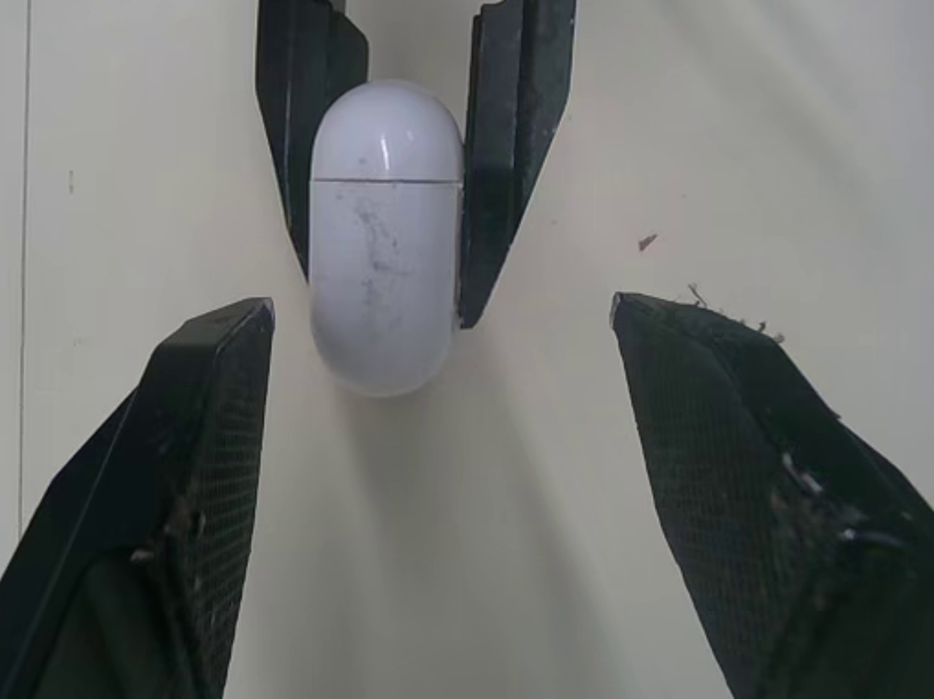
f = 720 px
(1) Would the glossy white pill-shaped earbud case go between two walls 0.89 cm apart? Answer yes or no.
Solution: No.
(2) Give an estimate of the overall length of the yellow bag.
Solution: Not in view.
